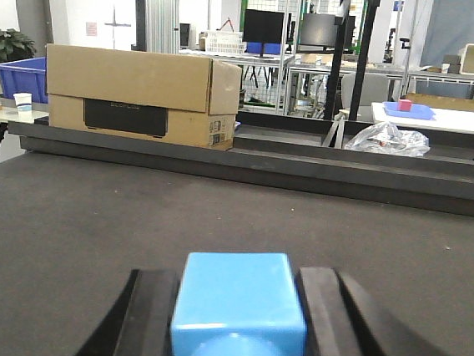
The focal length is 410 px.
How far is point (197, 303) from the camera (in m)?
0.092
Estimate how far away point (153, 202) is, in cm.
88.1
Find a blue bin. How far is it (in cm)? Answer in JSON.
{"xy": [22, 75], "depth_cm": 165.5}
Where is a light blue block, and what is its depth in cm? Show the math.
Pixel: (238, 328)
Opposite edges: (171, 327), (305, 327)
Size in pixels = 305 - 171 = 134 px
Real size ~ 2.8 cm
Depth = focal length * real size / size in pixels = 410 * 2.8 / 134 = 8.6 cm
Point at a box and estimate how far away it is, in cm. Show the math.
Pixel: (163, 98)
Opposite edges: (48, 84), (237, 105)
Size in pixels = sqrt((237 - 48)**2 + (105 - 84)**2) = 190 px
Real size ~ 50.0 cm
Depth = focal length * real size / size in pixels = 410 * 50.0 / 190 = 107.9 cm
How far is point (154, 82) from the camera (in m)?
1.009
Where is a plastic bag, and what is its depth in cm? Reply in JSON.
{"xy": [382, 137], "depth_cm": 152.7}
